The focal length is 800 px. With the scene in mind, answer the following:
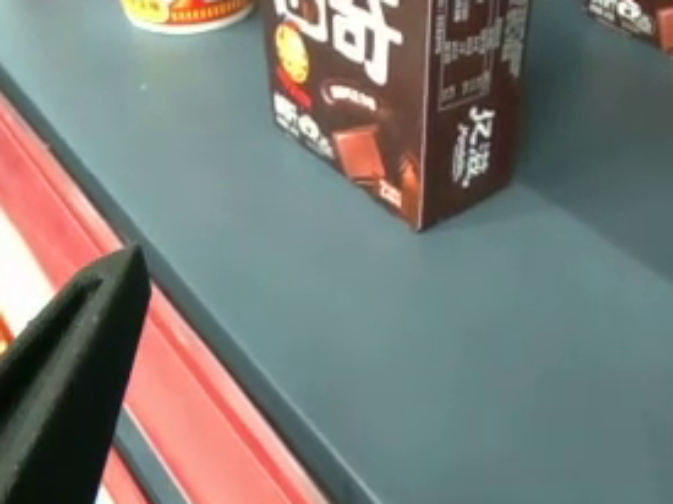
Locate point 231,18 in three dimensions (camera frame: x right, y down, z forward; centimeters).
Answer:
(-5.2, -11.6, 41.6)

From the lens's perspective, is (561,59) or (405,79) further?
(561,59)

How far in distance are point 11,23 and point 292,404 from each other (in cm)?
28.4

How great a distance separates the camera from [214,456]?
9.94 inches

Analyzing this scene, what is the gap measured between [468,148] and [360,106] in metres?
0.041

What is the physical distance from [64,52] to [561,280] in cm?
26.1

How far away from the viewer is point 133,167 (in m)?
0.326

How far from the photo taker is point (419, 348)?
252mm

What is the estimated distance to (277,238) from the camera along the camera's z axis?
0.963 feet

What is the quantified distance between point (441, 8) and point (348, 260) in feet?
0.293

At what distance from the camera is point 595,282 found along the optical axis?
0.881 feet

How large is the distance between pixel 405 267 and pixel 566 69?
0.152 meters

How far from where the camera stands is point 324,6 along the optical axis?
28.0 cm

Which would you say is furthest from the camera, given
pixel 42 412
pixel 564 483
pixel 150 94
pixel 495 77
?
pixel 150 94

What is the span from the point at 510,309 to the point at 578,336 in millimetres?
24

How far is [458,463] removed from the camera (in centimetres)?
22.0

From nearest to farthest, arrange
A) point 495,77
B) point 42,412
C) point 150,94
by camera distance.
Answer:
point 42,412, point 495,77, point 150,94

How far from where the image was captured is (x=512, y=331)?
10.03 inches

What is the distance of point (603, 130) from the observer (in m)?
0.333

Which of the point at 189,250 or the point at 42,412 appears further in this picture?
the point at 189,250

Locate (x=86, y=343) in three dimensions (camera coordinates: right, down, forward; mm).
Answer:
(-31, 12, 104)

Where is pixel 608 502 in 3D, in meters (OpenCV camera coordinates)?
(0.072, 0.067, 0.208)

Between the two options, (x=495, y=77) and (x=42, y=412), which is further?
(x=495, y=77)
